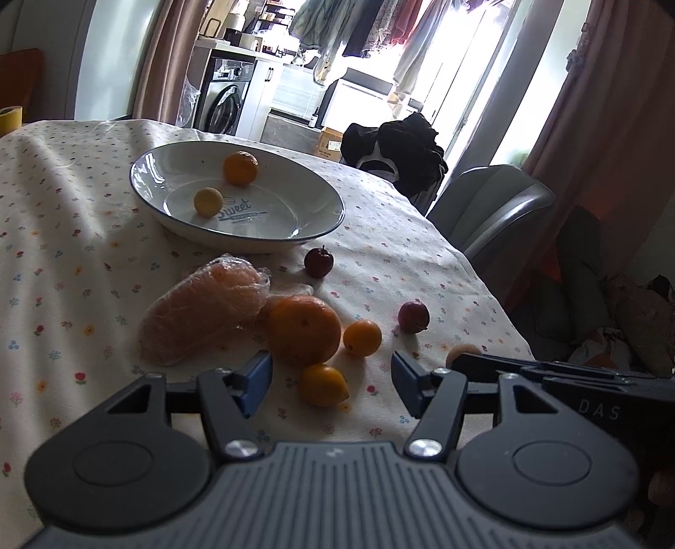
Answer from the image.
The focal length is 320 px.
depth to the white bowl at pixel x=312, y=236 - 9.0 inches.
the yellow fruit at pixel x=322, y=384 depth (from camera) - 6.3 inches.
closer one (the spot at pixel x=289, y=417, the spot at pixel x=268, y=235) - The spot at pixel x=289, y=417.
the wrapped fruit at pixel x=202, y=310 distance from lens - 5.9 inches.
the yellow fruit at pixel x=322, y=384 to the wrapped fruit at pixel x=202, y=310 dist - 2.9 inches.
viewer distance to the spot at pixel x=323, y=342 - 6.8 inches.
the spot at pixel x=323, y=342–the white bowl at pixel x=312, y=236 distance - 3.5 inches.
